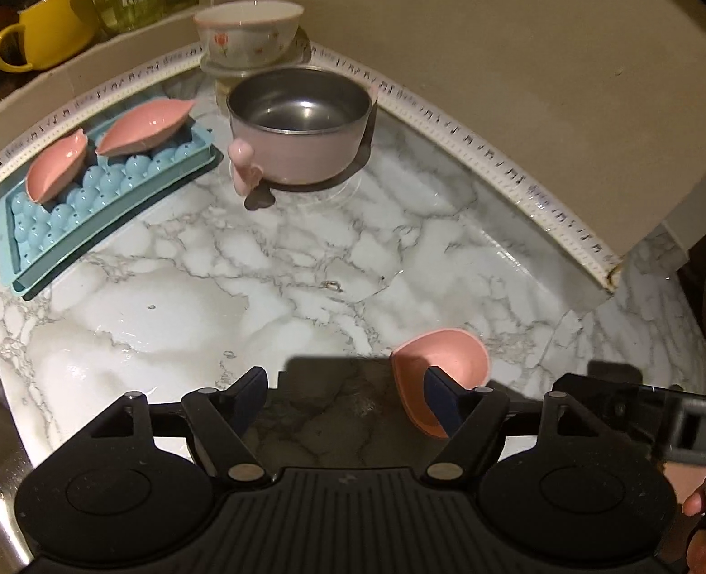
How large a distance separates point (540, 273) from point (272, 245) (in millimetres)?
238

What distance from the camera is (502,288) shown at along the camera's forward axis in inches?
10.91

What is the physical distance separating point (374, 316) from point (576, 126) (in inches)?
8.43

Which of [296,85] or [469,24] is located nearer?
[469,24]

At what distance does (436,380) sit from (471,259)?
0.602ft

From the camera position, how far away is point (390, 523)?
0.150 feet

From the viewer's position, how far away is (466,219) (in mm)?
307

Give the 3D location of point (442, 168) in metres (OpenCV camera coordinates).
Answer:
(0.084, -0.110, 0.297)

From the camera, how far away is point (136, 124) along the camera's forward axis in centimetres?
24.4

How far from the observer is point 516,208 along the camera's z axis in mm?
263

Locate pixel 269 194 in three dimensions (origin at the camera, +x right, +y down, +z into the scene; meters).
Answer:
(-0.072, -0.081, 0.284)

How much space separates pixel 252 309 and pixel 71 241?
17.0 cm

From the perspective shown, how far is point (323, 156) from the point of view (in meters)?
0.253

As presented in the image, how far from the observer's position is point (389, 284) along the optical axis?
259mm

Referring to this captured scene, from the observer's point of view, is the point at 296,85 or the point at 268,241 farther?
the point at 296,85

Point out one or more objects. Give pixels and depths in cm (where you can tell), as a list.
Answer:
- blue ice tray (101, 208): 21.3 cm
- yellow mug (46, 31)
- small pink heart-shaped dish (445, 361)
- pink steel-lined bowl (300, 130)
- floral bowl (248, 32): 23.0 cm

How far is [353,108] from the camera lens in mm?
283

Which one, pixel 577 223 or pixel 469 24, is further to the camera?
pixel 577 223
